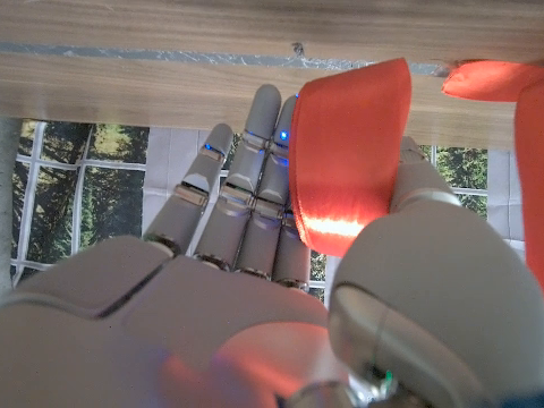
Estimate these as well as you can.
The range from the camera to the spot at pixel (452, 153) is 512 mm.
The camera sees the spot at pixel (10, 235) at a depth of 582 mm.
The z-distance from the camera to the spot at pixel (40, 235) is 563 mm.
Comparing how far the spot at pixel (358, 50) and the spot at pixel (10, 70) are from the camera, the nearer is the spot at pixel (358, 50).
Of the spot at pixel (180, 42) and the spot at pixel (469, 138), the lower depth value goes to the spot at pixel (180, 42).
